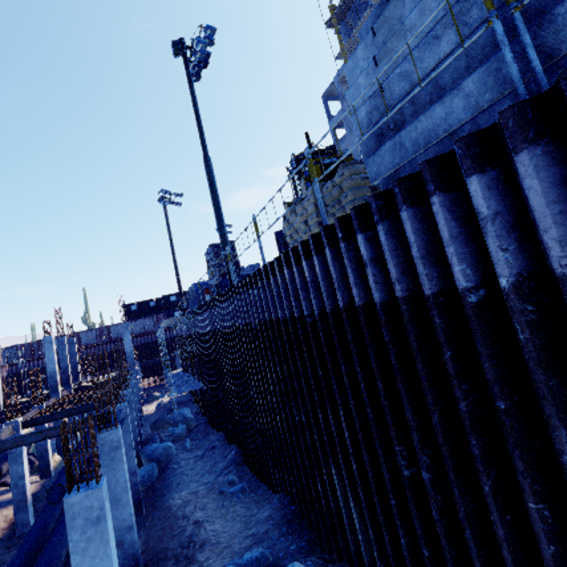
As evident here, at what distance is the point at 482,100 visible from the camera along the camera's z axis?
406 cm

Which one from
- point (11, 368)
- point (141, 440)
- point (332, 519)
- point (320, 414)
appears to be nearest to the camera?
point (320, 414)

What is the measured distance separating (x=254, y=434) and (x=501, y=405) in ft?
36.8

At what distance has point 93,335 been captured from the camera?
5773 cm

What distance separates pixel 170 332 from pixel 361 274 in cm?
5779

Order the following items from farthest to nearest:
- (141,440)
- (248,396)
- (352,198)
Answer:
(141,440) > (248,396) > (352,198)

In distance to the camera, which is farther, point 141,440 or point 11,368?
point 11,368

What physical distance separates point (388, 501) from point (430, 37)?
611 centimetres

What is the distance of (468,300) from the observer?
3979 millimetres

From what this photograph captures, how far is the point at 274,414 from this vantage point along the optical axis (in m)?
11.4

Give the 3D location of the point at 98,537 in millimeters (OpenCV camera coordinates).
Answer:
(-2998, 4015, 7238)

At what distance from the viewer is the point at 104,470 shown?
11816mm

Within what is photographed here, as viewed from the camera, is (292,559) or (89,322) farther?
(89,322)

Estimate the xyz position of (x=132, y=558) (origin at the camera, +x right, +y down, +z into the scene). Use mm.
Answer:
(-3986, 7032, 11821)

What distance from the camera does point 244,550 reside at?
409 inches

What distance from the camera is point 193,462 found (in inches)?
777

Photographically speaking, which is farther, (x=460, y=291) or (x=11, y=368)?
(x=11, y=368)

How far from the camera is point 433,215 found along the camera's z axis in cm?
432

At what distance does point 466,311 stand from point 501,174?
1261 millimetres

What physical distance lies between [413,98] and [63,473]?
18952 mm

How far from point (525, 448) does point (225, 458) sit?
604 inches

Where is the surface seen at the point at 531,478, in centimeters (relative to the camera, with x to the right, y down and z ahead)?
(202, 156, 386)

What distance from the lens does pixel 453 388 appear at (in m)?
4.47
